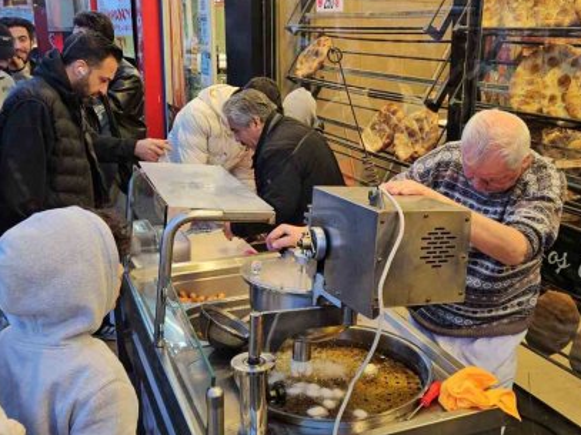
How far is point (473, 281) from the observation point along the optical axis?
2089 mm

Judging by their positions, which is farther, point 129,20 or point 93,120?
point 129,20

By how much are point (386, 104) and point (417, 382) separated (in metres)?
2.20

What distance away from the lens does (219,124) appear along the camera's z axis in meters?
3.77

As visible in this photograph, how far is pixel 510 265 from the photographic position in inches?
77.5

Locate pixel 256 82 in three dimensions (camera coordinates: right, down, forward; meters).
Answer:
(-0.19, -0.76, 3.51)

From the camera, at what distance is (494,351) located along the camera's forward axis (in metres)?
2.14

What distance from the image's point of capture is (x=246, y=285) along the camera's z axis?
2.48 meters

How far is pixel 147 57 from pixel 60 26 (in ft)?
11.0

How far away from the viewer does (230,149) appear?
3834 mm

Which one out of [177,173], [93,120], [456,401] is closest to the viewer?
[456,401]

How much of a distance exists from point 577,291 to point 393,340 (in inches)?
41.0

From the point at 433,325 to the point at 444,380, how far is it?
0.62 meters

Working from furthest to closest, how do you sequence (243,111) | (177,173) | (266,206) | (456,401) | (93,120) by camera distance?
(93,120), (243,111), (177,173), (266,206), (456,401)

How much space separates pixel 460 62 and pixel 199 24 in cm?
403

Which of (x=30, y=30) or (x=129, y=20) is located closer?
(x=30, y=30)

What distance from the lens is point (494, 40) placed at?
8.83 ft

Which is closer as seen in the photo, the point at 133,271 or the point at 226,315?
the point at 226,315

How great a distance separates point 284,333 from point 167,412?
38 cm

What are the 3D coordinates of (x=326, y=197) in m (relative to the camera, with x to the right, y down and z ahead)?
(0.08, -0.04, 1.30)

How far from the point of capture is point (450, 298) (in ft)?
4.13

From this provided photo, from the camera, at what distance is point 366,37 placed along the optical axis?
3.84 m

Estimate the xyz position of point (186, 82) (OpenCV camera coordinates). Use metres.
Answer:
(-1.17, -1.54, 7.19)
